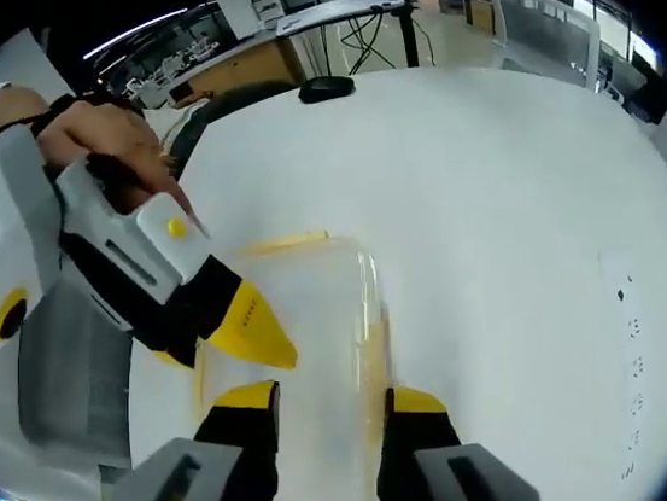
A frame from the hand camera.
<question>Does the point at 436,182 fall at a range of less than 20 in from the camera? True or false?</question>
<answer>true</answer>
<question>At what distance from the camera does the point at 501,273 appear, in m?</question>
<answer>The point at 501,273 sits about 0.184 m away.</answer>
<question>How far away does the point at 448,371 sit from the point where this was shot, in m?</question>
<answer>Estimated at 0.161 m.</answer>
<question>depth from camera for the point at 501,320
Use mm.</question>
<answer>Estimated at 166 mm.</answer>
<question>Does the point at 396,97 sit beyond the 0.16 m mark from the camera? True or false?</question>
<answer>true</answer>
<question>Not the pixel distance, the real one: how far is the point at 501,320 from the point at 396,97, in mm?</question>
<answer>About 354 mm.</answer>
